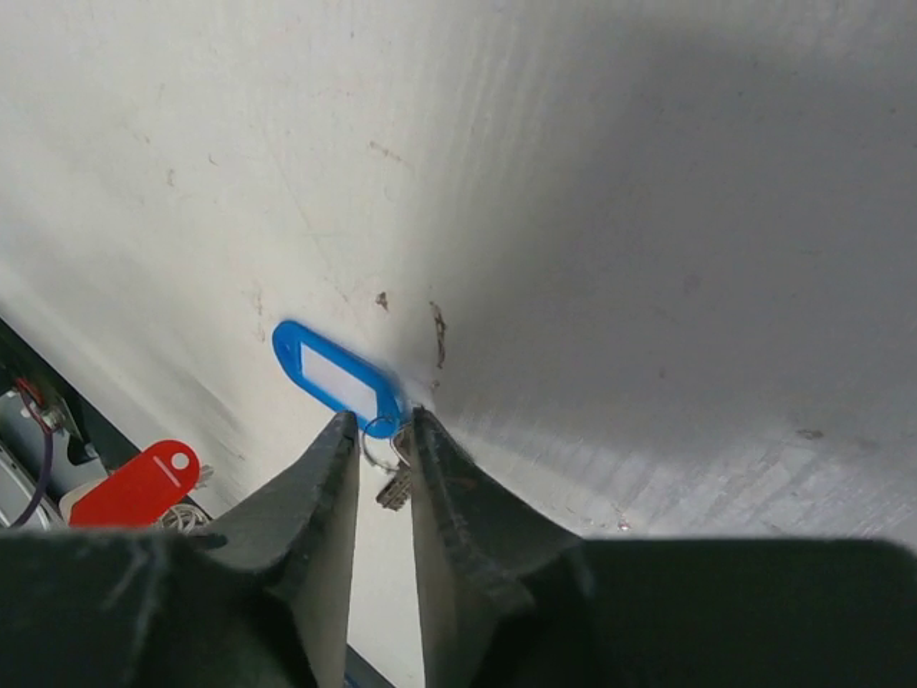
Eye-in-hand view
If you average the pixel positions of the red key tag at x=135, y=485 and the blue tag at x=337, y=374, is the result to the right or left of the blue tag at x=337, y=374?
A: right B: left
B
Tearing strips off a print of this image starting at its bottom, which of the red key tag at x=135, y=485 or the blue tag at x=337, y=374 is torn away first?
A: the blue tag B: the red key tag
B
In a top-bottom mirrored copy of this photo, which side shows the red key tag at x=135, y=485, right or left?
A: right B: left
B
In standard image coordinates, where y grows downward, which of the blue tag at x=337, y=374 or the red key tag at x=135, y=485 has the smaller y value?
A: the red key tag B: the blue tag
B
